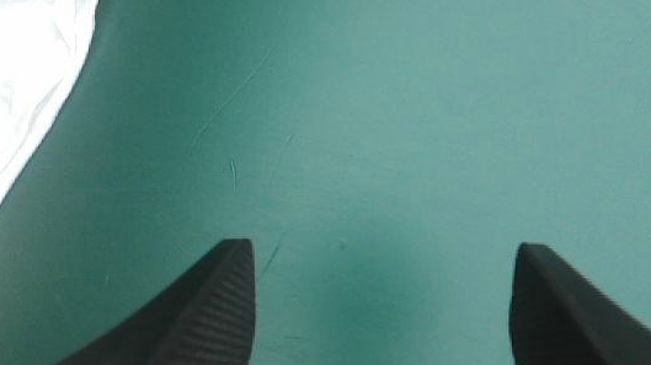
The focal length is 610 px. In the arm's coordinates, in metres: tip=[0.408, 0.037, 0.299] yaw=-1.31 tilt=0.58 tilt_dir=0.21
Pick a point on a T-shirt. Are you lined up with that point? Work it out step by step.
T-shirt: pixel (28, 20)
Spot straight below the gripper: (363, 269)
Offset right in the image: about -0.195 m
Offset up in the image: about 0.136 m
Image right, in the arm's axes = (cos(yaw), sin(yaw)) = (cos(-1.31), sin(-1.31)) = (0.258, -0.966)
Image up, in the arm's axes = (-sin(yaw), cos(yaw)) = (0.966, 0.258)
Move = offset right * image right + offset up * image up = -0.195 * (0.258, -0.966) + 0.136 * (0.966, 0.258) = (0.081, 0.223) m
Goal = tip + move = (0.408, 0.037) + (0.081, 0.223) = (0.489, 0.260) m
Distance to move = sqrt(0.081^2 + 0.223^2) = 0.237 m
Lined up (within 0.02 m)? 0.237 >= 0.02, so no
